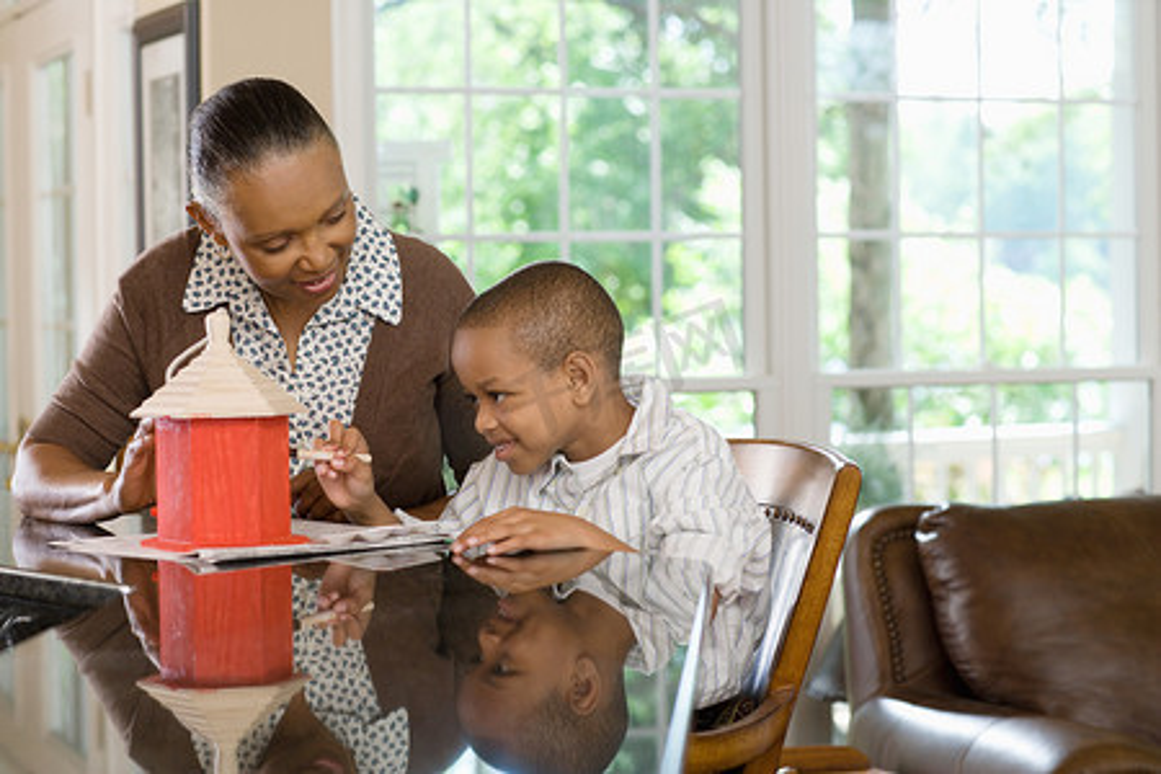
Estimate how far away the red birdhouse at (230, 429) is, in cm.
141.5
